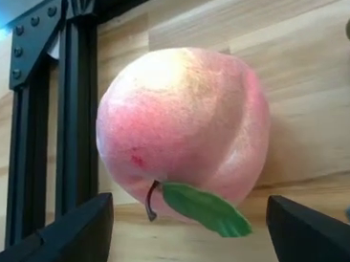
**Question:** need width of the pink peach located at (184, 131)
Use centimetres. Use a full sentence.
**Answer:** The span of the pink peach located at (184, 131) from edge to edge is 6.9 cm.

**Question:** depth from camera for the pink peach located at (184, 131)
Use centimetres. Use a full sentence.
**Answer:** From where the picture was taken, the pink peach located at (184, 131) is about 11.0 cm away.

